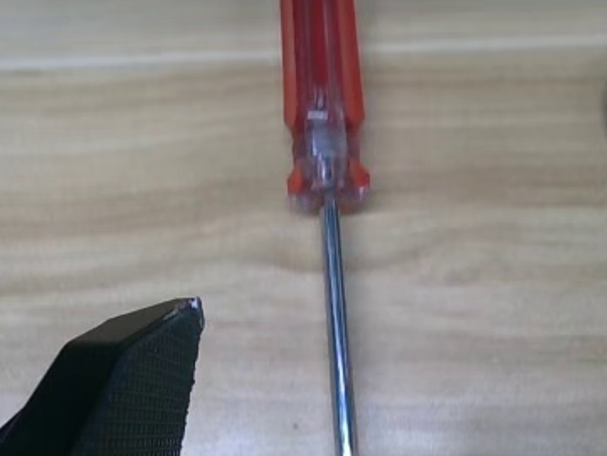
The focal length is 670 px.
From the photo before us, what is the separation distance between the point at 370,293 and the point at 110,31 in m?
0.128

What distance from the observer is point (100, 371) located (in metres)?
0.076

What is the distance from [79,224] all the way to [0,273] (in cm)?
2.8

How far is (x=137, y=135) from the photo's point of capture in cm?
21.7

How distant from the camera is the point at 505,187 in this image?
200 mm

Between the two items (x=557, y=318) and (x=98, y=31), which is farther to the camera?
(x=98, y=31)

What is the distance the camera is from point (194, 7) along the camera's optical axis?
9.28 inches

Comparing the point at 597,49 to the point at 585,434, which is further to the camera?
the point at 597,49

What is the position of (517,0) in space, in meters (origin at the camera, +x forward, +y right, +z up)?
(0.228, 0.074, 0.079)

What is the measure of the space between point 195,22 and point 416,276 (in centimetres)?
11.6

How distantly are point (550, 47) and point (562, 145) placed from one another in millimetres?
38

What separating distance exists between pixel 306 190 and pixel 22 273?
89 mm

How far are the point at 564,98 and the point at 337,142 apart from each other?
80 mm

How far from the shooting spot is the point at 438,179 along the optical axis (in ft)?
0.667

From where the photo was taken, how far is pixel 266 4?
23.5cm

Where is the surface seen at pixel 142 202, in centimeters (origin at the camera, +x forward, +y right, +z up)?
(20.7, -4.8, 0.7)

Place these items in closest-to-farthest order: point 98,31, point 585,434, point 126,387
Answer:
1. point 126,387
2. point 585,434
3. point 98,31

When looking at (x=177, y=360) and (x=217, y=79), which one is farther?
(x=217, y=79)

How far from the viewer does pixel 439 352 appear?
18.2 cm

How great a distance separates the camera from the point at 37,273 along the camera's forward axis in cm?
20.6

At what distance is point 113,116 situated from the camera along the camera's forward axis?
22.1cm

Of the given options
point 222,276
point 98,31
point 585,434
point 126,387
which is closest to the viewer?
point 126,387

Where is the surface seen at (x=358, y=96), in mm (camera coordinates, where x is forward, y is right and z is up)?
(202, 17, 40)
